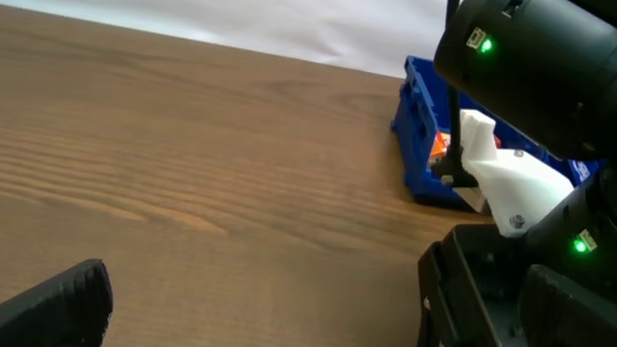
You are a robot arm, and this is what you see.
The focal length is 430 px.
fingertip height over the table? 16.6 centimetres
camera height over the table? 24.8 centimetres
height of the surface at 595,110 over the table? 20.1 centimetres
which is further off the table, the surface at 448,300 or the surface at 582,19 the surface at 582,19
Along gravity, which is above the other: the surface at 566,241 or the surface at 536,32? the surface at 536,32
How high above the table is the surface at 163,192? 0.0 centimetres
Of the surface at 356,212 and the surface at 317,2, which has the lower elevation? the surface at 356,212
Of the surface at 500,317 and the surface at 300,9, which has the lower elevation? the surface at 300,9
